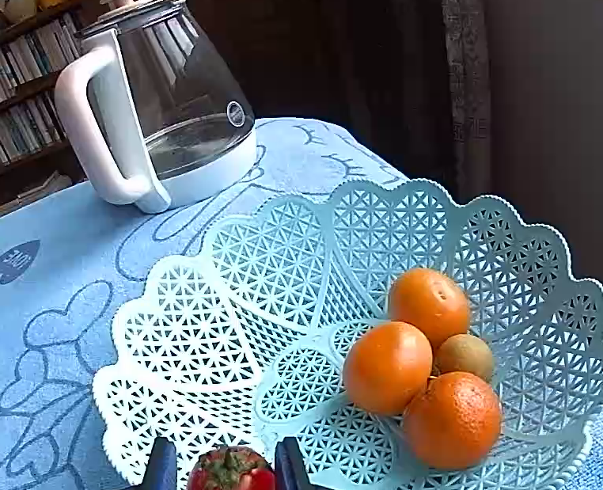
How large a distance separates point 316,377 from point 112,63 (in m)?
0.300

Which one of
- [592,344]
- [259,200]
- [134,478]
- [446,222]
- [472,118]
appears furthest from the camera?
[472,118]

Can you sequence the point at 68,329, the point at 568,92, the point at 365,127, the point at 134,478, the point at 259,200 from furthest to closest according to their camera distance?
the point at 365,127
the point at 568,92
the point at 259,200
the point at 68,329
the point at 134,478

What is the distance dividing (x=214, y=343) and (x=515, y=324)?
0.498 ft

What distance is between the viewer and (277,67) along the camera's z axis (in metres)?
1.916

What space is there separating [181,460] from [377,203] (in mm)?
174

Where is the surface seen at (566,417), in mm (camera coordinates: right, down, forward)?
(100, 57, 151)

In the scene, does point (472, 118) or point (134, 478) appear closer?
point (134, 478)

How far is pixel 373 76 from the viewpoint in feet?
4.442

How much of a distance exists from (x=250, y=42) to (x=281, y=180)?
1630 millimetres

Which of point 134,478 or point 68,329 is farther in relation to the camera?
point 68,329

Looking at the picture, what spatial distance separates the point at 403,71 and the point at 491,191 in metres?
0.372

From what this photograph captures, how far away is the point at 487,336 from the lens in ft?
0.730

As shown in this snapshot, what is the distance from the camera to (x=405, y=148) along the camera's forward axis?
1.318 meters

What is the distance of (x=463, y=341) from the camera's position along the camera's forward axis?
20.0 cm

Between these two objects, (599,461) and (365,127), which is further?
(365,127)

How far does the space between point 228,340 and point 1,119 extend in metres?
1.978

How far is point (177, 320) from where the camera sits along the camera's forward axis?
240mm

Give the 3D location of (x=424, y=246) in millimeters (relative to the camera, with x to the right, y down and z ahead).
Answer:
(68, -1, 265)

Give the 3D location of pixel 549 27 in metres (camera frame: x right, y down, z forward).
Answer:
(0.479, -0.426, 0.772)

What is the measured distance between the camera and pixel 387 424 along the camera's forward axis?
201mm

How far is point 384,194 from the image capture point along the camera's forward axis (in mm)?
275

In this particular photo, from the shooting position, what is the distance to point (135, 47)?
0.380 meters
